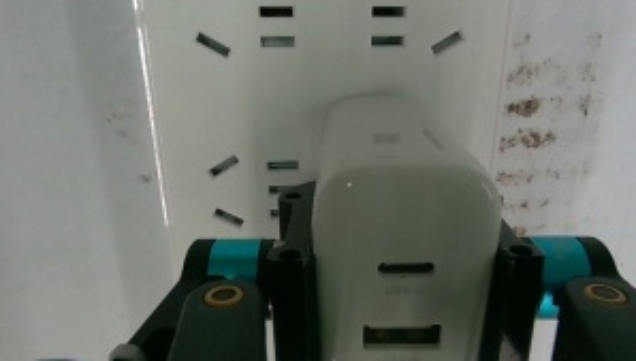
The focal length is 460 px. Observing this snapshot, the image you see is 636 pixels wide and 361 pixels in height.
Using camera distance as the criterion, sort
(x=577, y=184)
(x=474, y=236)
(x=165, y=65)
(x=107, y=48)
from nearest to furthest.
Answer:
(x=474, y=236)
(x=165, y=65)
(x=107, y=48)
(x=577, y=184)

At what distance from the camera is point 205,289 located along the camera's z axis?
0.241ft

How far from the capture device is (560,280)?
0.267 ft

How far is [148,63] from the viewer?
105 mm

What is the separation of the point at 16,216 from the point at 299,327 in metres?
0.110

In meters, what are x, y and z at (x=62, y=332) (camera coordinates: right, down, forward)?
(-0.087, 0.052, 0.159)

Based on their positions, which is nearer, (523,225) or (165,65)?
(165,65)

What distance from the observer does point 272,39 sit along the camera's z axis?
10.4 cm

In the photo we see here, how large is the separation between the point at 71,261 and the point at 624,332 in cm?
15.0

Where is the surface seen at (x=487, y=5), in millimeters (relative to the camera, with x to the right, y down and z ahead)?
(39, -40, 106)

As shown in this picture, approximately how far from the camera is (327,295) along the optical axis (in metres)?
0.078

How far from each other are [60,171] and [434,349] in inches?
4.64

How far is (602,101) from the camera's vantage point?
146mm

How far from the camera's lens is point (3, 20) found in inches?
4.91

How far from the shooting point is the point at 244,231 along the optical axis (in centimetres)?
12.0

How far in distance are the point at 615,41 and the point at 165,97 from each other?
0.133 metres

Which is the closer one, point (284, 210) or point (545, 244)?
point (545, 244)
